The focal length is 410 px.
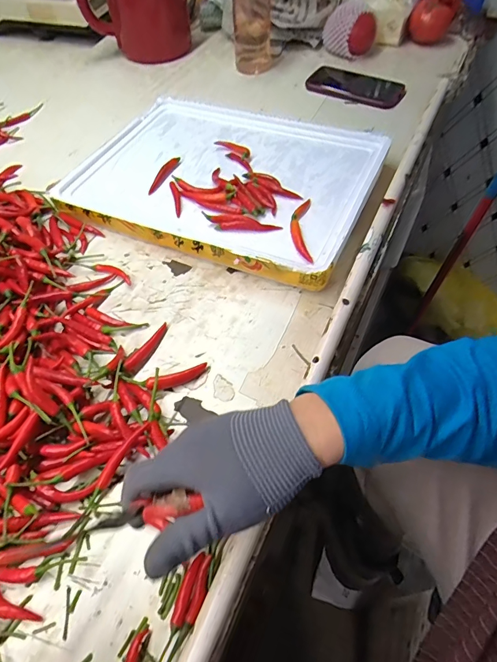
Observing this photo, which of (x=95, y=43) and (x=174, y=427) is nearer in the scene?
(x=174, y=427)

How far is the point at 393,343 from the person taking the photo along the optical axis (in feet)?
1.415

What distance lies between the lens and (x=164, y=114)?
0.686 metres

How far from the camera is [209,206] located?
0.539 m

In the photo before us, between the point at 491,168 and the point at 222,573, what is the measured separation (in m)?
1.450

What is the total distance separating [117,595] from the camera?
1.045ft

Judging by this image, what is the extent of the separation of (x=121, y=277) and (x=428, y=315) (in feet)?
4.093

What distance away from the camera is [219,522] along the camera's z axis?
9.25 inches

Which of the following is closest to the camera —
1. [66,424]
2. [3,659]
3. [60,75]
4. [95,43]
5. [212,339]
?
[3,659]

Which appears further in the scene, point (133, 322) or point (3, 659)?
point (133, 322)

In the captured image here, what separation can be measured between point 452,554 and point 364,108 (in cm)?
72.8

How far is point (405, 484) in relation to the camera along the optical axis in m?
0.376

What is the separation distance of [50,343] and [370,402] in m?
0.338

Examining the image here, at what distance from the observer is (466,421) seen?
28.4cm

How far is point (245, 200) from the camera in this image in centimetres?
53.1

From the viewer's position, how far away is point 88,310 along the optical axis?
46.8cm

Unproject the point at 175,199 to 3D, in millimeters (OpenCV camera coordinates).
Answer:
(-97, -177, 554)

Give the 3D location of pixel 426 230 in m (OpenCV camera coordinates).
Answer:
(0.622, -0.350, 1.438)

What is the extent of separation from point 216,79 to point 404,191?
49.3 centimetres

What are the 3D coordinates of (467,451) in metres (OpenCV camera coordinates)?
(0.160, 0.088, 0.301)

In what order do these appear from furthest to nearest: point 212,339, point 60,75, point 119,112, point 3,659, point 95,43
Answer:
1. point 95,43
2. point 60,75
3. point 119,112
4. point 212,339
5. point 3,659

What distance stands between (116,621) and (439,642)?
0.297 m

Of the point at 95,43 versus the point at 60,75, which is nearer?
the point at 60,75
